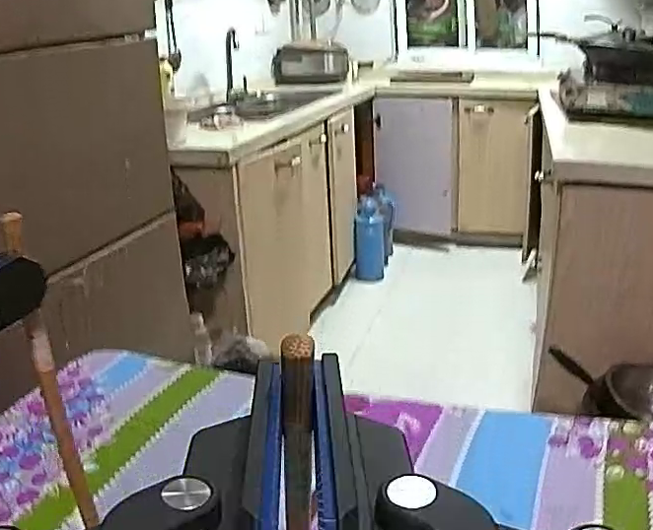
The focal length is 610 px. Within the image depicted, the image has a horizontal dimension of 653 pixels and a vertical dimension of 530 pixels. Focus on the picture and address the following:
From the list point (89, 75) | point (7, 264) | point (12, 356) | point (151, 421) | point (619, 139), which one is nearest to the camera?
point (7, 264)

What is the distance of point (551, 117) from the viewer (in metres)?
1.789

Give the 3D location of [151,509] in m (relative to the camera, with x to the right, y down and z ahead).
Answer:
(-0.023, 0.034, 0.076)

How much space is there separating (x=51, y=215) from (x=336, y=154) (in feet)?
5.148

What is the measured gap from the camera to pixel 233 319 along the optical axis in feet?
5.638

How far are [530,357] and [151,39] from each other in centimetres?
157.7

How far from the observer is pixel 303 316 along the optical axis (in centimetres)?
212.9

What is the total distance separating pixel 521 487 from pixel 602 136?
129.3cm

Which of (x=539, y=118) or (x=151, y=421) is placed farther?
(x=539, y=118)

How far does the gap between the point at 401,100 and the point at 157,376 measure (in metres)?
2.349

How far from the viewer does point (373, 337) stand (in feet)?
7.215

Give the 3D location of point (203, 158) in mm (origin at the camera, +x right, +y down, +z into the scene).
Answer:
(-323, -280, 1563)

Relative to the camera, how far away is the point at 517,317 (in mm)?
2270

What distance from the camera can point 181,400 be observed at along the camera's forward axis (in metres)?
0.647

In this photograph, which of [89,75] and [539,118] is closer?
[89,75]

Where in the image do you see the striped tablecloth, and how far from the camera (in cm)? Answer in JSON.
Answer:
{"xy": [621, 481], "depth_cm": 47.8}

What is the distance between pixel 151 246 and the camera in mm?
1118

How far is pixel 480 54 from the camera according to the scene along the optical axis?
10.147 ft
